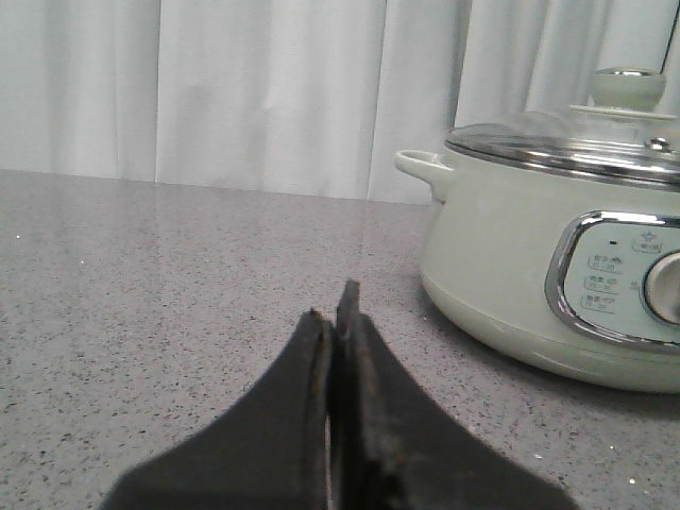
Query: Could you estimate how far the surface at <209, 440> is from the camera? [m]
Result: It's 0.066 m away.
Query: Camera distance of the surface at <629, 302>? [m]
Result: I'd estimate 0.280 m.
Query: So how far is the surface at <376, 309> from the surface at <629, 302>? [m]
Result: Straight line: 0.183 m.
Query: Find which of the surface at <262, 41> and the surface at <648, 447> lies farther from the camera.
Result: The surface at <262, 41> is farther.
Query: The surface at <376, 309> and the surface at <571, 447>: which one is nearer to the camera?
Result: The surface at <571, 447>, I think.
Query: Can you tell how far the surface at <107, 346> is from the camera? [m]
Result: It's 0.329 m away.
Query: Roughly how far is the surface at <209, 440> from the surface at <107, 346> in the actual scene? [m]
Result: approx 0.297 m
